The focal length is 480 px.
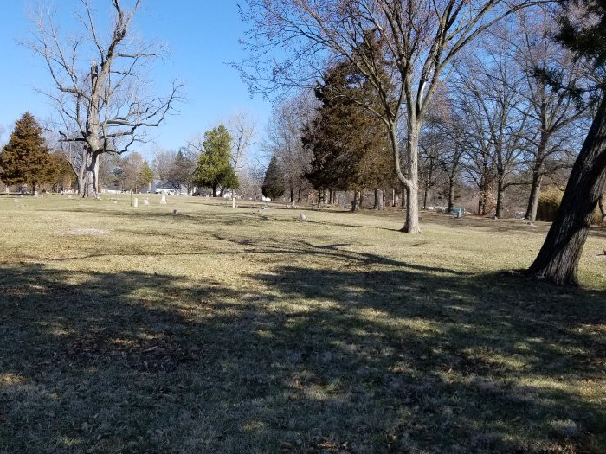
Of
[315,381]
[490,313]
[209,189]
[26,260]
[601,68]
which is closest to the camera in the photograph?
[315,381]

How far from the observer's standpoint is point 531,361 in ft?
14.9

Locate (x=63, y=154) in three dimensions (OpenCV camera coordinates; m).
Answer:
(-28.74, -8.72, 57.65)

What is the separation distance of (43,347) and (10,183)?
4554cm

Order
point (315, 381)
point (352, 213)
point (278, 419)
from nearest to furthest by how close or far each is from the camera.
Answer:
point (278, 419)
point (315, 381)
point (352, 213)

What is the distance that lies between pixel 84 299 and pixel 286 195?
57.9 metres

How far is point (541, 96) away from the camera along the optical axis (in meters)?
27.7

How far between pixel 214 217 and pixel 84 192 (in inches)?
747

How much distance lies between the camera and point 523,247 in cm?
1336

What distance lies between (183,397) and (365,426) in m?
1.32

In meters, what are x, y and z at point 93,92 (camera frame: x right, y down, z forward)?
(-14.24, -9.15, 32.65)

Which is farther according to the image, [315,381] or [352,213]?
[352,213]

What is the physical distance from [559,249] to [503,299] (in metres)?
1.71

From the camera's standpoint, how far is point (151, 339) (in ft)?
15.3

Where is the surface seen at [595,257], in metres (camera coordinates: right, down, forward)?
(7.02, 0.73, 11.80)

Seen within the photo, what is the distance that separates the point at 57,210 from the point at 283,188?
37.4 m

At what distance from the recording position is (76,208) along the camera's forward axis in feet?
71.8

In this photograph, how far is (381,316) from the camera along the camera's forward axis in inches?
228

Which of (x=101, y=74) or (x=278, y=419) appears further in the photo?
(x=101, y=74)

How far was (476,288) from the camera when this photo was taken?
7541 millimetres

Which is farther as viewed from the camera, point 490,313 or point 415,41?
point 415,41

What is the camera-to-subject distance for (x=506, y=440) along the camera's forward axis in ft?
10.1

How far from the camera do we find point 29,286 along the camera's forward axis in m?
6.28
